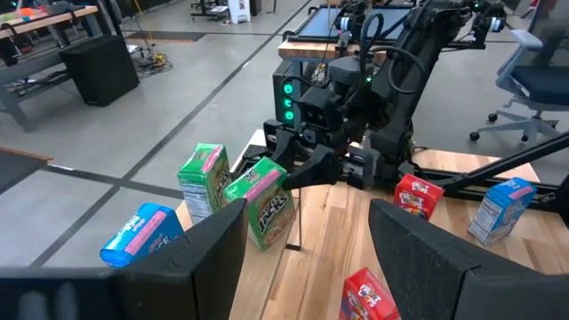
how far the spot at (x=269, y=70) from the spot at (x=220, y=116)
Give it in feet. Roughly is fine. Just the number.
4
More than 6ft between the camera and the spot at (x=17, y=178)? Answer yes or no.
Yes.
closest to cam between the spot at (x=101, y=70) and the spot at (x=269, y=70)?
spot at (x=101, y=70)
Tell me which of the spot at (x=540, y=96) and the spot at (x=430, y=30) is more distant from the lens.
spot at (x=540, y=96)
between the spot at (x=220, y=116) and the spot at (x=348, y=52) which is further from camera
spot at (x=220, y=116)
